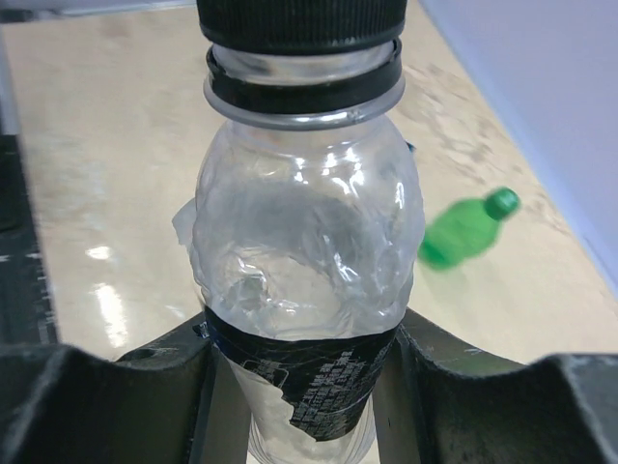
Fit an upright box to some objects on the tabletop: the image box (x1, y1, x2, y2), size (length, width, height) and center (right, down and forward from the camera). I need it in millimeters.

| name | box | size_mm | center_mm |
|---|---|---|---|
| green bottle | [418, 188, 520, 270] | [55, 38, 159] | [176, 4, 443] |

